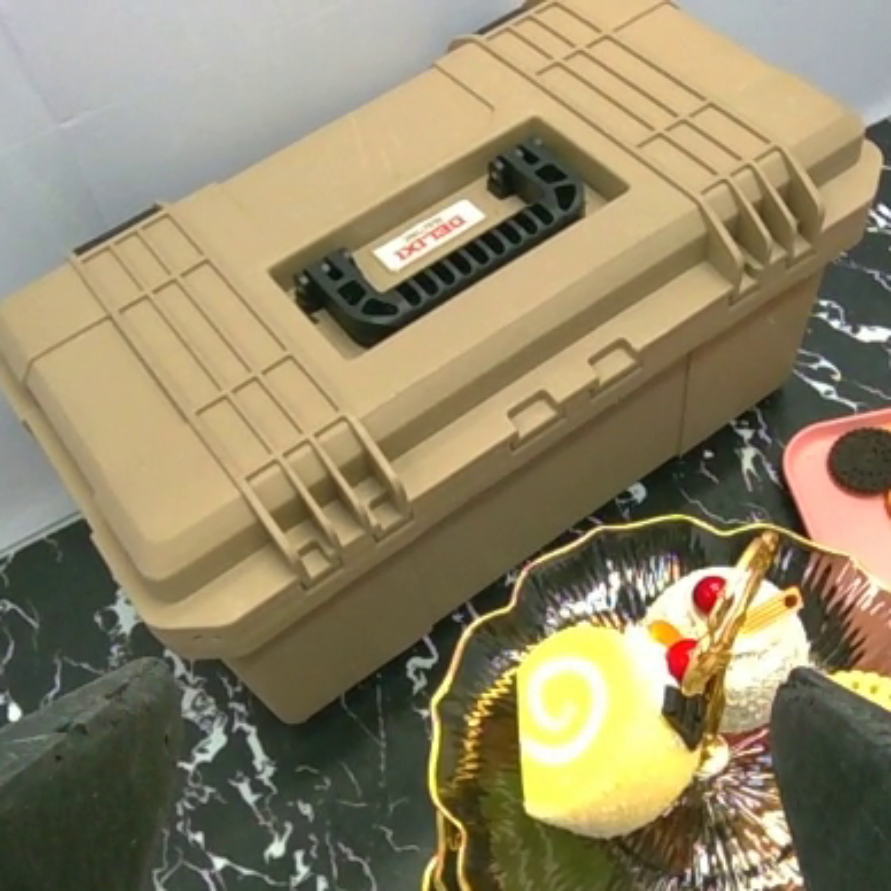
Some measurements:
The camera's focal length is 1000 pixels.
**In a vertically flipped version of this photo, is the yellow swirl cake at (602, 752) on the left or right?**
right

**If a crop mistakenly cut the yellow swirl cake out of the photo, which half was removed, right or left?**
right

